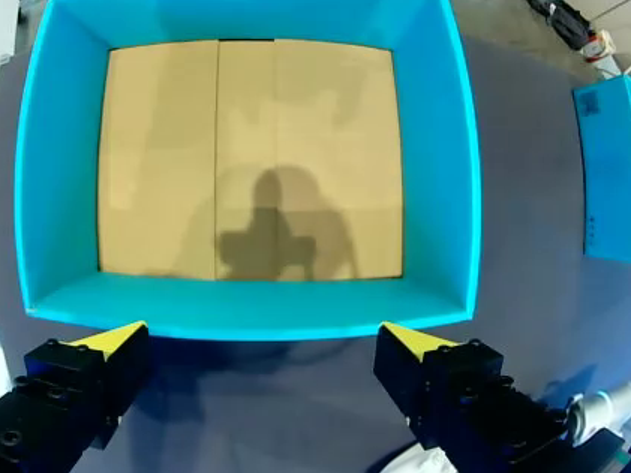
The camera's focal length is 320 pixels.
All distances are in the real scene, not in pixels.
<question>The spot at (460,166) is how far from the spot at (155,153)?</question>
<answer>Approximately 30.7 centimeters</answer>
<question>i need the depth for the spot at (457,62)</question>
<answer>Approximately 21.5 centimeters</answer>
<question>depth of the spot at (155,153)</question>
<answer>Approximately 30.9 centimeters</answer>
